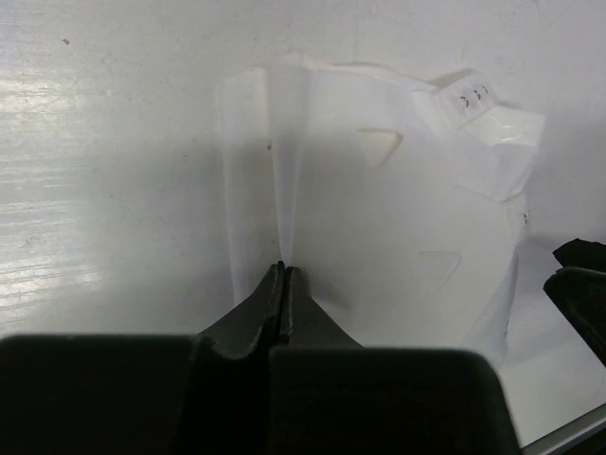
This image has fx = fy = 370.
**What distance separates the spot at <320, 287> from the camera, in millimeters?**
around 174 millimeters

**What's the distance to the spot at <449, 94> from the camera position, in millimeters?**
around 181 millimeters

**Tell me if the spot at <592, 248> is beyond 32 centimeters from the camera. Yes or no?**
no

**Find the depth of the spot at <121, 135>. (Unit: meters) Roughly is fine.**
around 0.13 meters

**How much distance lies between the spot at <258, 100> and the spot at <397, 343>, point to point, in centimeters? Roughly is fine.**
around 14 centimeters

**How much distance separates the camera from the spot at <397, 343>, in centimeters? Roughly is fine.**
around 20 centimeters

